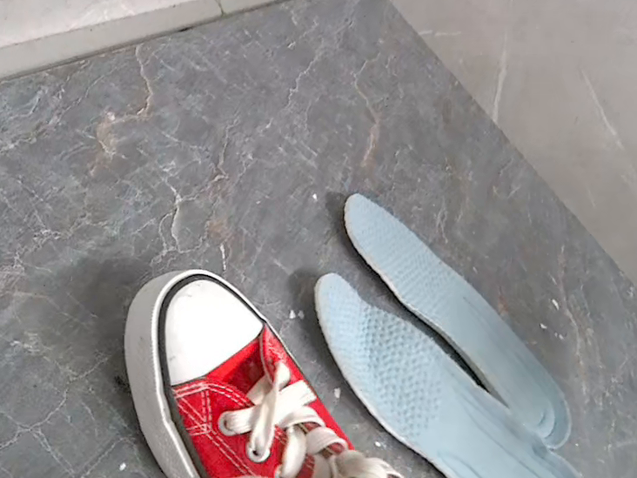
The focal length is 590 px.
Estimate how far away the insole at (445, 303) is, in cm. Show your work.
Physical size ≈ 24.3 cm
Opposite edges: (346, 202), (568, 427)
Size in pixels = √((568 - 346)² + (427 - 202)²) = 316 px
Distance = focal length · physical size / size in pixels = 590 · 24.3 / 316 = 45.4 cm
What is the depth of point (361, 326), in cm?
40.2
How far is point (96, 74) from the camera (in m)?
0.38
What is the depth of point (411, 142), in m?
0.57
